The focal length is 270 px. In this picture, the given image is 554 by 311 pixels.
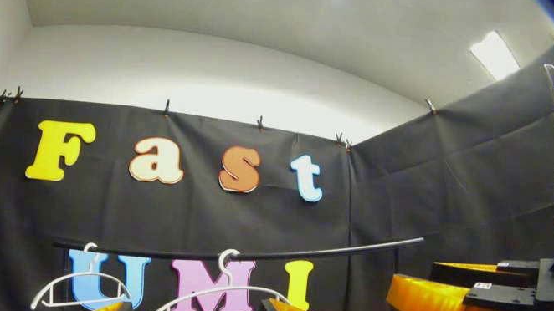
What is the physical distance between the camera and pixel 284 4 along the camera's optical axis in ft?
6.346

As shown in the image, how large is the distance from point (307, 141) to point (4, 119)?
163.1 centimetres

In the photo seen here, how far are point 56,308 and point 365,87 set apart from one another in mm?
3024

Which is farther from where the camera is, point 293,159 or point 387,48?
point 387,48

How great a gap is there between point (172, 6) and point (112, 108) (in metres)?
1.405

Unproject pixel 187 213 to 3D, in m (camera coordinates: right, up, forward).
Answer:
(-0.361, -0.273, 1.029)

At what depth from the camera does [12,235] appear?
591 mm

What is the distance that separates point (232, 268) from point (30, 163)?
3.341ft

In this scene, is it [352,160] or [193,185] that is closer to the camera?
[193,185]

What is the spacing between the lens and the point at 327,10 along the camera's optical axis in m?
1.987

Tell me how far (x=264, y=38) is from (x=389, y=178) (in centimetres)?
179.5

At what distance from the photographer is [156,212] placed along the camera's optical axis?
96.7 cm

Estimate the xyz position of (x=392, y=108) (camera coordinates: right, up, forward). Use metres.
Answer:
(1.276, 0.579, 2.661)

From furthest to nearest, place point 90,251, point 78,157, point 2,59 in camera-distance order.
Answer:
point 2,59
point 78,157
point 90,251

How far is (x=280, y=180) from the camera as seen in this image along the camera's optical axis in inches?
52.32

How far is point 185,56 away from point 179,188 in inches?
55.81

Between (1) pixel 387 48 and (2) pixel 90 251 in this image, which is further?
(1) pixel 387 48

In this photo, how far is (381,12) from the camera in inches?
76.63

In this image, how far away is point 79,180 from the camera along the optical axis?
0.853 metres

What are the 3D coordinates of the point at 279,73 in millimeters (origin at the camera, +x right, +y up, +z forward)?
(52, 794, 2230)

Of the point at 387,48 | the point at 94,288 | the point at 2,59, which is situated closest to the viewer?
the point at 94,288

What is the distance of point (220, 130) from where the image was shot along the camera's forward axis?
4.381 feet

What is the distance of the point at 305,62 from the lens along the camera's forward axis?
8.003ft
